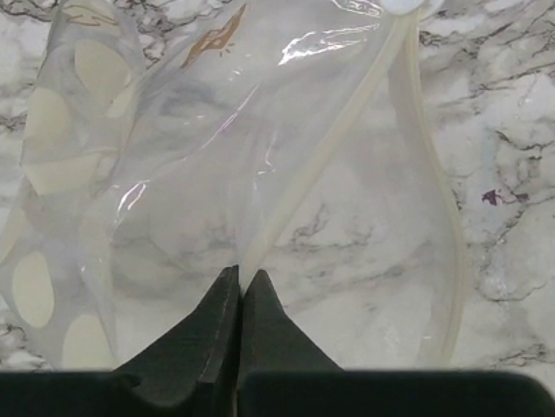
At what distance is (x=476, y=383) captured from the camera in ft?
0.109

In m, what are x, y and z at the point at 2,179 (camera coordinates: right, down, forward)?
(-0.192, -0.020, 0.368)

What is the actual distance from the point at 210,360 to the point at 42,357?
0.351 meters

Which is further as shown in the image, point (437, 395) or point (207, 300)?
point (207, 300)

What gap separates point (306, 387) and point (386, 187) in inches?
11.71

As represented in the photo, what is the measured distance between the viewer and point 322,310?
0.338 meters

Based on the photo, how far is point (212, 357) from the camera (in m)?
0.084

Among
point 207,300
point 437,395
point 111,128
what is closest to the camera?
point 437,395

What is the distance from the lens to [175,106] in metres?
0.348

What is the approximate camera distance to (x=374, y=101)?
0.325 meters

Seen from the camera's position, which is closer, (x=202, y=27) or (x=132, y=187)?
(x=202, y=27)

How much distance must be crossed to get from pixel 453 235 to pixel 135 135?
0.692ft

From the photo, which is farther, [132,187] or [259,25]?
[132,187]

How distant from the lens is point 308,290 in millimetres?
338

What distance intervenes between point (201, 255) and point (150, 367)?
28.0 cm

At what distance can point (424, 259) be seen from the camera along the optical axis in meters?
0.323

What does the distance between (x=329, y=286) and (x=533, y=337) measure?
12.4 cm

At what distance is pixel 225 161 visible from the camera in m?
0.356

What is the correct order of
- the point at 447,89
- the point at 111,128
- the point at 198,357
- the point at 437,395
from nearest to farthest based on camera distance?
the point at 437,395, the point at 198,357, the point at 447,89, the point at 111,128

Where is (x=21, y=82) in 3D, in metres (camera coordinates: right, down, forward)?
(-0.173, -0.085, 0.356)

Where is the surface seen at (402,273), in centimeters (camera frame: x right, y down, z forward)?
(7.6, 3.9, 32.6)

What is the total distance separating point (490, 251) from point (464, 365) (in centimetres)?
7.3

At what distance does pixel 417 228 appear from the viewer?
32.1 cm
